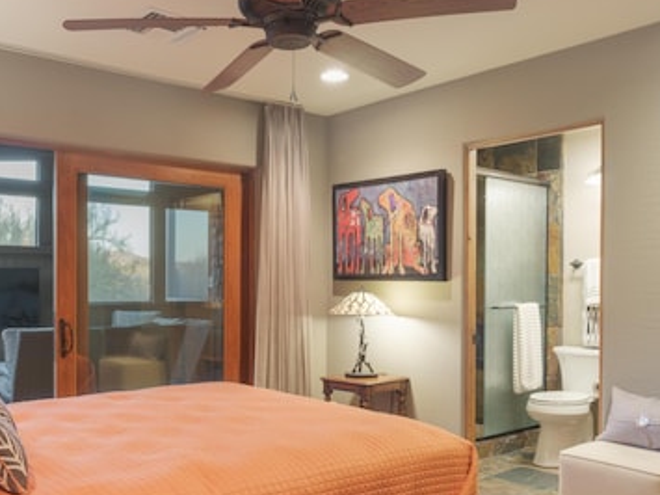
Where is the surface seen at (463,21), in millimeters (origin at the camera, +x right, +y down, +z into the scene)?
(644, -1094, 3275)

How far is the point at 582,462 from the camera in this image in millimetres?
2955

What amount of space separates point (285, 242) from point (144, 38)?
5.91 ft

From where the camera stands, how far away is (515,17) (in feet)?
10.6

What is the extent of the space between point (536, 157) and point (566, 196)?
1.32 ft

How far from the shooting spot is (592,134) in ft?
17.0

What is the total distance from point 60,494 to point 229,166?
3.30m

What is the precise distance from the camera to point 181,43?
350 centimetres

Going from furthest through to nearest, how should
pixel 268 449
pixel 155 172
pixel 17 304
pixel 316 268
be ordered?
pixel 17 304 → pixel 316 268 → pixel 155 172 → pixel 268 449

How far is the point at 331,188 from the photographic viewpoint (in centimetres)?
512

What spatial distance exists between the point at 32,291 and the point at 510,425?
505cm

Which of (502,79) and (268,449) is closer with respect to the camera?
(268,449)

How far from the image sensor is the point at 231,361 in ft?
15.2

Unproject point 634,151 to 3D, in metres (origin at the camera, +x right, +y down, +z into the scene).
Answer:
(1.52, -0.47, 3.40)

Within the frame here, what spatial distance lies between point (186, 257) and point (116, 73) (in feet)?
4.20

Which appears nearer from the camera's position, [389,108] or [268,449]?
[268,449]

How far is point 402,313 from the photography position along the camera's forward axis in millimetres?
4597

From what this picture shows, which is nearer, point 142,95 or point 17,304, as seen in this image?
point 142,95

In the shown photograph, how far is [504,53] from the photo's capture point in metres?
3.75

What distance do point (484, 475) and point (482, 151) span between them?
2417 millimetres

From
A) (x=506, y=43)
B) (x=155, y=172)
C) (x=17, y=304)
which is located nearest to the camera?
(x=506, y=43)

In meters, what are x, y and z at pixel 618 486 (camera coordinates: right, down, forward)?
(1.23, 1.03, 2.83)

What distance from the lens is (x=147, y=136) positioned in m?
4.17
